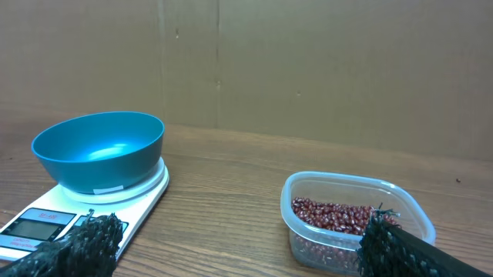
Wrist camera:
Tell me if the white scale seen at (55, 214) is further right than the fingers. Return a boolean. false
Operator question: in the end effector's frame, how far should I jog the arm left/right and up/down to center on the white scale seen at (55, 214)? left: 244mm, down: 152mm
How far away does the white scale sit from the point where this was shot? 319mm
